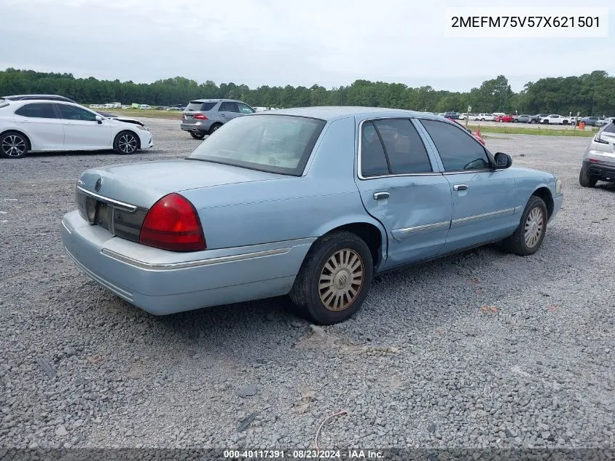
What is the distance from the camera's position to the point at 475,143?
17.6 feet

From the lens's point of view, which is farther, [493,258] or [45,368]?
[493,258]

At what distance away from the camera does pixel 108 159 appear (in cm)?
1365

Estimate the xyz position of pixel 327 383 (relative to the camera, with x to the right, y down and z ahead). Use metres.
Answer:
(0.12, 0.89, 3.22)

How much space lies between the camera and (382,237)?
420 centimetres

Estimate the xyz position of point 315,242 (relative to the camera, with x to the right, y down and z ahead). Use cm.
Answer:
(6, 8, 380)

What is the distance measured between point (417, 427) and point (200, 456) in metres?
1.10

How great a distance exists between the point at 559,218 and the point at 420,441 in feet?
21.0

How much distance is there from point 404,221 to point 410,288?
31.6 inches

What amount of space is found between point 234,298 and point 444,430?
146 centimetres

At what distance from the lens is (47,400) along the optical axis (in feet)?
9.67

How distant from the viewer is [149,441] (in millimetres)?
2666

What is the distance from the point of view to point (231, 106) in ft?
72.4

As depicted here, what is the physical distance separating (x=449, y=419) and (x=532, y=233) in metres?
3.63

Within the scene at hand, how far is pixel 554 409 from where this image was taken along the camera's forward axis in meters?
2.99

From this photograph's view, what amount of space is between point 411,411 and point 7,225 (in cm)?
554

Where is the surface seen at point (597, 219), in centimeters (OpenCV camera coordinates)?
(430, -16, 818)

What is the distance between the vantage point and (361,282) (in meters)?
4.11

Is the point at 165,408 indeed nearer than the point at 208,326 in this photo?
Yes

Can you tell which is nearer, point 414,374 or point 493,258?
point 414,374

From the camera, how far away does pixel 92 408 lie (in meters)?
2.92

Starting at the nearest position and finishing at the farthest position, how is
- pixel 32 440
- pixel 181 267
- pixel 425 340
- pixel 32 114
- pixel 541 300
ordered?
pixel 32 440 → pixel 181 267 → pixel 425 340 → pixel 541 300 → pixel 32 114

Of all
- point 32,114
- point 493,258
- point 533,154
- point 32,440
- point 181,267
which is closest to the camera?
point 32,440
